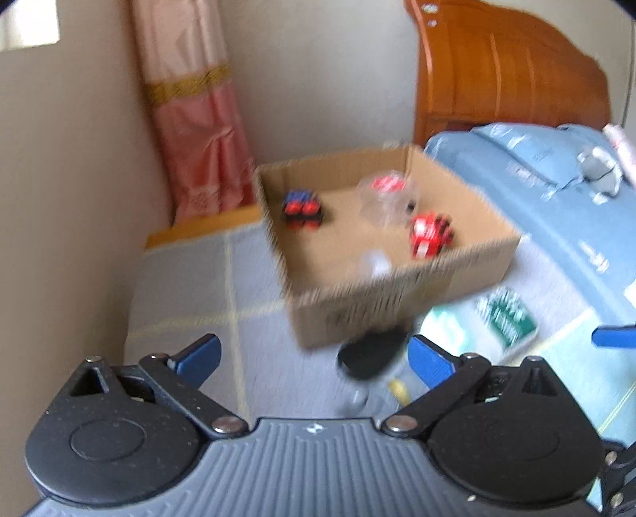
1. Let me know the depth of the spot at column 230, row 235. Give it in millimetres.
That's 401 mm.
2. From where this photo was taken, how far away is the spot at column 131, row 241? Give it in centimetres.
Maybe 48.1 cm.
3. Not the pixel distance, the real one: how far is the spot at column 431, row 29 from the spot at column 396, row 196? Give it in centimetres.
91.3 cm or so.
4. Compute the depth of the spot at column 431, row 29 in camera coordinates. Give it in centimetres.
Approximately 74.4 cm.
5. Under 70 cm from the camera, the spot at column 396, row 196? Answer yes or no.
Yes
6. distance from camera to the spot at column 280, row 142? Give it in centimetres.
107.5 cm from the camera.
